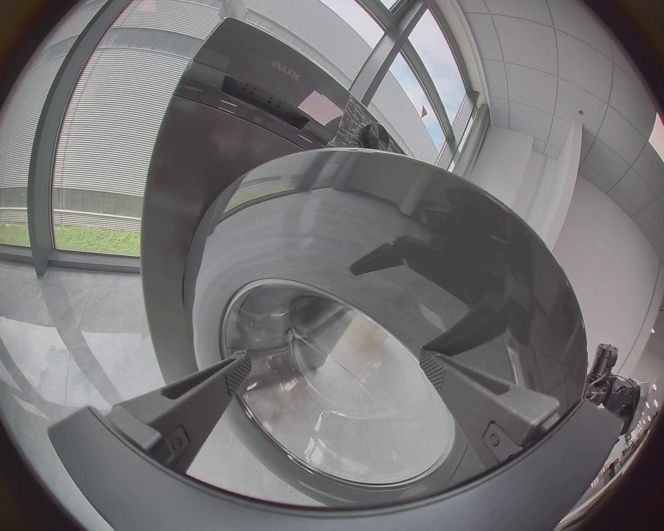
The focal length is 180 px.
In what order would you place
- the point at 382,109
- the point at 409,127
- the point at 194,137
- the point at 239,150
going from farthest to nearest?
the point at 409,127
the point at 382,109
the point at 239,150
the point at 194,137

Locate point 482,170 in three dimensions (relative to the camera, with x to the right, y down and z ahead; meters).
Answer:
(1.992, -1.249, 1.752)

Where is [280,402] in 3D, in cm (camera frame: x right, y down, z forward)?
(-16.8, 46.0, 49.6)

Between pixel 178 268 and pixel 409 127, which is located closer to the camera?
pixel 178 268

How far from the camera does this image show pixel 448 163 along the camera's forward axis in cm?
180.1

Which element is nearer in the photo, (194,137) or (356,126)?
(194,137)

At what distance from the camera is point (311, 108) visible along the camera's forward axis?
190mm

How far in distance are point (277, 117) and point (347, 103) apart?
0.113 meters

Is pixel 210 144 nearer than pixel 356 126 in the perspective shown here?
Yes

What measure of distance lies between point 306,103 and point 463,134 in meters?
2.679

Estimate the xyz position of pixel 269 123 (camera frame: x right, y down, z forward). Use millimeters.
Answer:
(-77, -176, 181)

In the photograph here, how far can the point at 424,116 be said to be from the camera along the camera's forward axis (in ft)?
4.103

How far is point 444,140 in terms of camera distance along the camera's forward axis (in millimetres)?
1642

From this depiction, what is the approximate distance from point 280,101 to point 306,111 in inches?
1.44

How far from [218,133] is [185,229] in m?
0.127

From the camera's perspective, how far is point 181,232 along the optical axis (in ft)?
0.632

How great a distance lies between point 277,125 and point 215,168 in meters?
0.095

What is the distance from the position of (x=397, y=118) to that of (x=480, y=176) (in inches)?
63.54

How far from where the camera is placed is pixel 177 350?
0.264 metres

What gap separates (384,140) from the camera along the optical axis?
276mm

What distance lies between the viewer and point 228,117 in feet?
0.497

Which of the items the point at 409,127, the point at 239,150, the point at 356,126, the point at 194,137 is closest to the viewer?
the point at 194,137

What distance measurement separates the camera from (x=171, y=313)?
0.231 m
